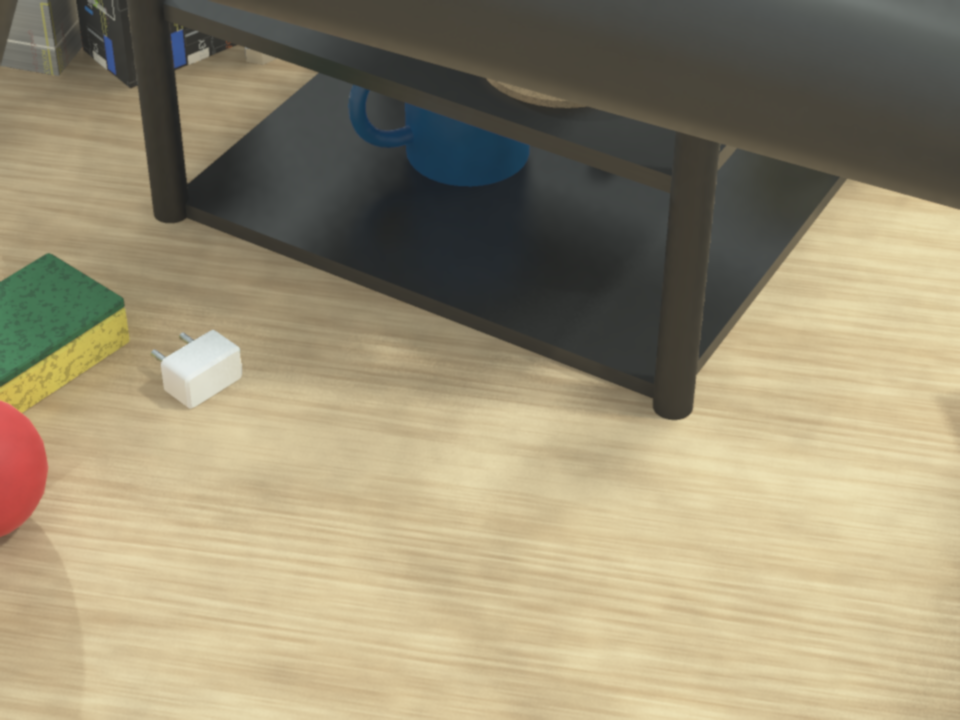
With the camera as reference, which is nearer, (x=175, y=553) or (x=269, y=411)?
(x=175, y=553)

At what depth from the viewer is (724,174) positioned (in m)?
1.181

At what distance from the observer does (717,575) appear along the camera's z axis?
95.7cm

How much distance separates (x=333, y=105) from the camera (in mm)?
1231

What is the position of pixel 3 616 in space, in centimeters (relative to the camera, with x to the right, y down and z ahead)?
(-22.0, 11.8, 93.5)

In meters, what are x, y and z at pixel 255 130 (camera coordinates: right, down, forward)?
(-0.134, -0.137, 1.211)

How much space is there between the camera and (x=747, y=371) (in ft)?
3.498

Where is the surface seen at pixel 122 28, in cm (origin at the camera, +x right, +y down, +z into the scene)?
(-21.7, -20.1, 123.2)

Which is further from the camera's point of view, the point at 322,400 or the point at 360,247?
the point at 360,247

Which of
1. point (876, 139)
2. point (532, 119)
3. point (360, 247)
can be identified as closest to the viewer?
point (876, 139)

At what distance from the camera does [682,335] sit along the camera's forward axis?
1000mm

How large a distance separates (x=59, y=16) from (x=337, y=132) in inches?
7.74

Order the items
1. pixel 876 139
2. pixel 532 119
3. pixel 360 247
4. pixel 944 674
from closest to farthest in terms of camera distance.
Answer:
pixel 876 139 < pixel 944 674 < pixel 532 119 < pixel 360 247

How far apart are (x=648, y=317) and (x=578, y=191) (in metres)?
0.117

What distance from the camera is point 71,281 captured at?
107.0 cm

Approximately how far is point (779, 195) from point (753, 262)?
6.5cm

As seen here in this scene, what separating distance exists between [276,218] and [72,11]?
23.4 cm

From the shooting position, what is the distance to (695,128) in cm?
55.2

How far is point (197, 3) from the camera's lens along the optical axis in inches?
42.08

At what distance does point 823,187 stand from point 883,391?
0.165m

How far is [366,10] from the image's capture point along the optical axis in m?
0.506

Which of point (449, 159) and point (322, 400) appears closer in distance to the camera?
point (322, 400)

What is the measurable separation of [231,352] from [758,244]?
30.3cm
